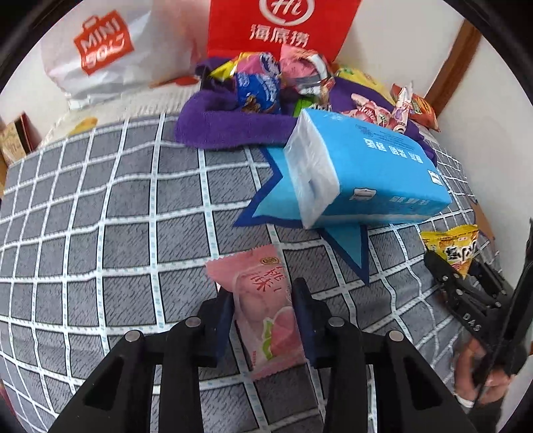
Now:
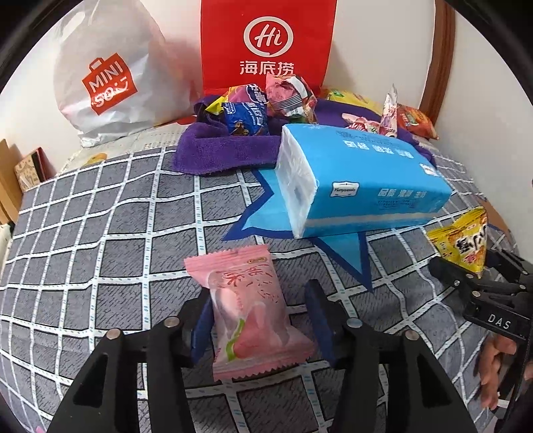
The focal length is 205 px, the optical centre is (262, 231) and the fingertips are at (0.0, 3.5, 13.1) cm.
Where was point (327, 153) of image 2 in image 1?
[349, 151]
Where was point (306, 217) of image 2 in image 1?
[321, 213]
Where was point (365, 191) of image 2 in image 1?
[380, 197]
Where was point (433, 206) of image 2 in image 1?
[431, 211]
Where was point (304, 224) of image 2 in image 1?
[317, 219]
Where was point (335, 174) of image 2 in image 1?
[357, 179]
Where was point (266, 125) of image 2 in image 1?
[278, 100]
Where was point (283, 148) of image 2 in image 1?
[299, 133]
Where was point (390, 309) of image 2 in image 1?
[383, 303]
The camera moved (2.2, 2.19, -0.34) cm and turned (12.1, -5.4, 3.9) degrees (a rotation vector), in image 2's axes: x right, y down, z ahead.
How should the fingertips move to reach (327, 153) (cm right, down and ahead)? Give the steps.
In image 1: (349, 151)
Lens distortion: noticeable, but triangulation still works here
Corrected for the turn = (349, 151) rotated by (-12.1, 5.4, -3.9) degrees = (362, 189)
Parallax in y = 189 - 153 = 36 px
Pixels from centre = 189 - 231 = -42 px
Depth = (focal length * move down - pixels from centre * move ahead) / parallax = (205 * 2.19 - (-42) * (-0.34)) / 36 = (448.95 - 14.28) / 36 = 434.67 / 36 = 12.1 cm
Right of the camera: about 4.2 cm
Down from the camera: about -5.1 cm
Offset = (right, down, depth) - fingertips = (4.2, -5.1, 12.1) - (0.0, 3.5, 13.1) = (4.2, -8.6, -1.0) cm
Between the fingers? no
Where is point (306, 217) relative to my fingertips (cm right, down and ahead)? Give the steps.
In image 1: (321, 213)
Lens distortion: small
Corrected for the turn = (321, 213) rotated by (-12.1, 5.4, -3.9) degrees = (343, 252)
Parallax in x = 343 - 306 = 37 px
Pixels from centre = 343 - 262 = 81 px
Depth = (focal length * move right - pixels from centre * move ahead) / parallax = (205 * 2.2 - 81 * (-0.34)) / 37 = (451 - (-27.54)) / 37 = 478.54 / 37 = 12.9 cm
Right of the camera = (x - centre x) * depth / focal length = (306 - 262) * 12.9 / 205 = 2.8 cm
Down from the camera = (y - centre y) * depth / focal length = (217 - 231) * 12.9 / 205 = -0.9 cm
Offset = (right, down, depth) - fingertips = (2.8, -0.9, 12.9) - (0.0, 3.5, 13.1) = (2.8, -4.4, -0.2) cm
Between the fingers? no
